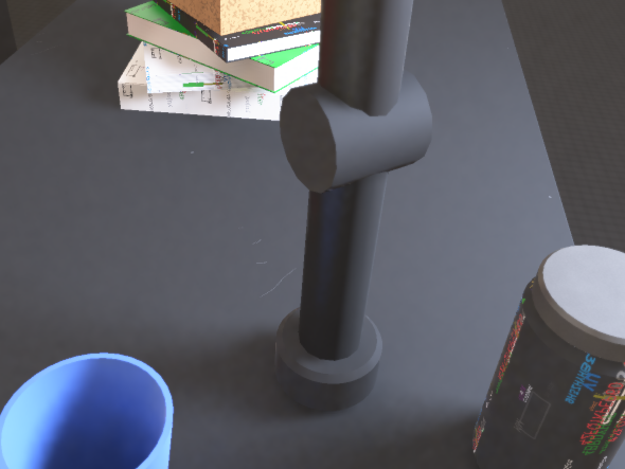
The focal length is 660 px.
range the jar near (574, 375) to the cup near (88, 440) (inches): 10
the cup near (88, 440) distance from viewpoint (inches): 14
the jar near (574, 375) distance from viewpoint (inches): 12
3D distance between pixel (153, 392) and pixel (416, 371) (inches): 8
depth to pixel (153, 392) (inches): 13
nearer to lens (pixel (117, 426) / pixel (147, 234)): pixel (117, 426)
